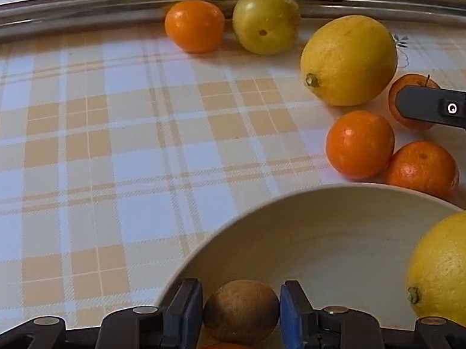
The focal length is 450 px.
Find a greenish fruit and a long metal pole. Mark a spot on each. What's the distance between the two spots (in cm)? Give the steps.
Greenish fruit: pixel (265, 20), depth ≈ 27.1 cm
Long metal pole: pixel (36, 26), depth ≈ 28.0 cm
Offset in the image plane ≈ 15.9 cm
Depth offset = 28.0 − 27.1 = 0.9 cm
Distance = √(offset in the image plane² + depth offset²) = √(15.9² + 0.9²) = 15.9 cm
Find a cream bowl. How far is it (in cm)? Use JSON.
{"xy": [306, 222], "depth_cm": 19.5}
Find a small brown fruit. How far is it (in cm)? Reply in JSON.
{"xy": [240, 311], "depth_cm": 13.5}
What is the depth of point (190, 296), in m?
0.125
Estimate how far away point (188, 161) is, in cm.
23.5
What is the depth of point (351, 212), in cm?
20.0
